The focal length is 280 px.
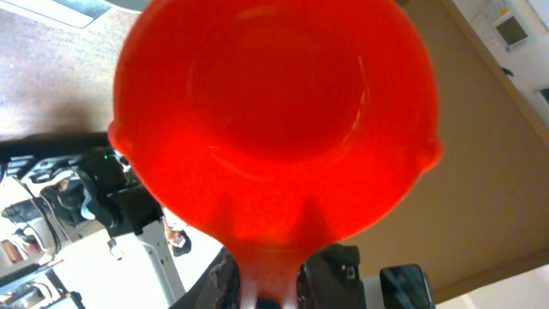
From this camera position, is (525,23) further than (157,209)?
Yes

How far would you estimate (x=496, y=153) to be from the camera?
30.01 inches

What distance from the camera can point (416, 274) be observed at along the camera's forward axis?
281 millimetres

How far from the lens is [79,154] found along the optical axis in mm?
425

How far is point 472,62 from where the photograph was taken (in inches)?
29.70

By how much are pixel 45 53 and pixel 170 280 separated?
1.173ft

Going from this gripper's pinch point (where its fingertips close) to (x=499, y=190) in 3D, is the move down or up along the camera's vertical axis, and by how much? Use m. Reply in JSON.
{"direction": "down", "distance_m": 0.064}

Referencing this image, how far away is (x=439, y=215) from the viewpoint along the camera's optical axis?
0.799 meters

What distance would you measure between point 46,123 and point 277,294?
41.1cm

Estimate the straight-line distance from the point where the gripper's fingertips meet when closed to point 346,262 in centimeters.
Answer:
19.9

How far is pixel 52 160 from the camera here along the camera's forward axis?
0.393 meters

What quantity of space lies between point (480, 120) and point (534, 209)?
0.291m

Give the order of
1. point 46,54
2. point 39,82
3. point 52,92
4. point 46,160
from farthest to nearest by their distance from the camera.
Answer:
point 46,160, point 52,92, point 39,82, point 46,54

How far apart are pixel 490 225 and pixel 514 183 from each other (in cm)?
13.3

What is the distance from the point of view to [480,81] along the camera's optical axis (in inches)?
29.71

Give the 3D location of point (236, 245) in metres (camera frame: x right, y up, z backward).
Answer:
(-0.011, -0.027, -0.082)

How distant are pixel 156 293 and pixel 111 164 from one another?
22.6 centimetres

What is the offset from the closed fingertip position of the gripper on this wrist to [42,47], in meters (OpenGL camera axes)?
(-0.208, 0.130, -0.153)

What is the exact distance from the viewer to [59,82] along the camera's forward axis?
0.299 meters

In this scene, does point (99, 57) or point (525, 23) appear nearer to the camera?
point (99, 57)

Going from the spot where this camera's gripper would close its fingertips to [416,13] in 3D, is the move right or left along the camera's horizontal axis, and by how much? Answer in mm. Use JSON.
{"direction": "right", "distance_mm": 395}

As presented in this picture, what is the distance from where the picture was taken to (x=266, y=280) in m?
0.076

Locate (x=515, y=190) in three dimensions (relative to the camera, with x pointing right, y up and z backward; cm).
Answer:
(66.6, -9.7, -76.5)

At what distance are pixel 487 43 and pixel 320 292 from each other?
86.7 cm

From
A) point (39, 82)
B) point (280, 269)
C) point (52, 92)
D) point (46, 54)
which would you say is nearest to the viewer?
point (280, 269)

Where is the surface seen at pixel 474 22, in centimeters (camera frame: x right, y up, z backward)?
(49.7, 33.0, -68.6)

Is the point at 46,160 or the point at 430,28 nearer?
the point at 46,160
